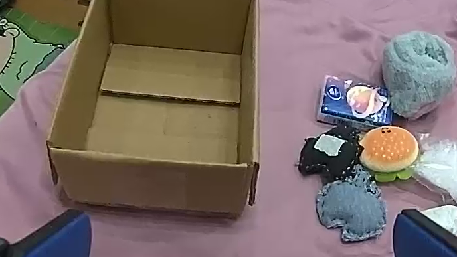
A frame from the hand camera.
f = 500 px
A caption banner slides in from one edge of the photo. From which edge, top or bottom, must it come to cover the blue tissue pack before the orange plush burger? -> Top
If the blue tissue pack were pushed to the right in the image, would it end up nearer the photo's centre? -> No
